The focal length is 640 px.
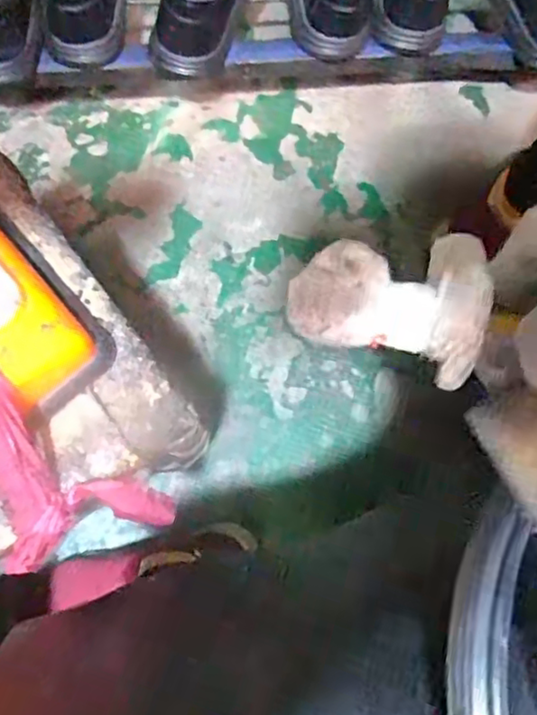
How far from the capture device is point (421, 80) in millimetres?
879

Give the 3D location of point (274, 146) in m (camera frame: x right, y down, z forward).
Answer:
(0.008, -0.278, 0.838)

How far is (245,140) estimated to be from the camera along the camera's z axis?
32.91 inches

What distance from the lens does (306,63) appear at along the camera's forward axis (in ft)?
2.504

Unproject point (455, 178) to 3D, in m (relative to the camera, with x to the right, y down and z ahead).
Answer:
(0.243, -0.236, 0.855)

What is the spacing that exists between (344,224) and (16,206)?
0.461 metres

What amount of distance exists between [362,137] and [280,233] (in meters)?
0.184

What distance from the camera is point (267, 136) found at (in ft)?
2.760

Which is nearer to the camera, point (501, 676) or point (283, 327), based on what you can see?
point (501, 676)

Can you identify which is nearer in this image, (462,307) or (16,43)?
(462,307)

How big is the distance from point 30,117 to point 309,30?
37.9 centimetres

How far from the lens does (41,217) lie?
458 mm

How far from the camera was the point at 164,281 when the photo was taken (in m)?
0.764

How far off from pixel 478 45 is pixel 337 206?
250 millimetres

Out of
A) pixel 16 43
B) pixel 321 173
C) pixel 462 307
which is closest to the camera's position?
pixel 462 307

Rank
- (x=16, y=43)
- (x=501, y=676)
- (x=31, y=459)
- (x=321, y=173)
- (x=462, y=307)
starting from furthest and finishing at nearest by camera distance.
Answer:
(x=321, y=173), (x=16, y=43), (x=31, y=459), (x=501, y=676), (x=462, y=307)

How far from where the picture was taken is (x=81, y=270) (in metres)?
0.450

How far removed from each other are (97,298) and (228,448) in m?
0.316

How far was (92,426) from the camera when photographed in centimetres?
42.1

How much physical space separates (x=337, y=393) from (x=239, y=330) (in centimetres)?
13.5

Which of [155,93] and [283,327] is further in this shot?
[155,93]

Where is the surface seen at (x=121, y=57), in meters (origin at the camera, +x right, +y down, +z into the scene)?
(-0.170, -0.347, 0.718)

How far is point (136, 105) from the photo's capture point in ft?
2.760
